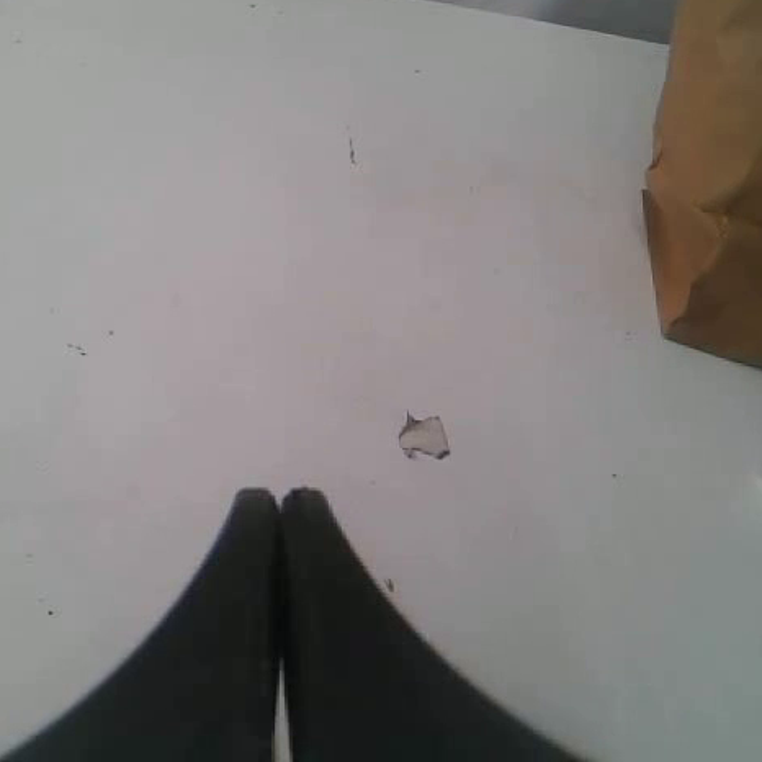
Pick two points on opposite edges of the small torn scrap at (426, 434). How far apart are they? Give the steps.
Real size ≈ 2.0 cm
Edges: (398, 434), (445, 434)
Size in pixels = 445 - 398 = 47 px
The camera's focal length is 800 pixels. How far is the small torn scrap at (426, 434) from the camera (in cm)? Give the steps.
Distance from the camera = focal length · real size / size in pixels = 800 · 2.0 / 47 = 34.0 cm
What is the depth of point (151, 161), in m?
0.428
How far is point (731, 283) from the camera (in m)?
0.371
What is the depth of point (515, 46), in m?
0.633
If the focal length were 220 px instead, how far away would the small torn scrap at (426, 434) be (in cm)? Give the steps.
Distance from the camera = focal length · real size / size in pixels = 220 · 2.0 / 47 = 9.4 cm
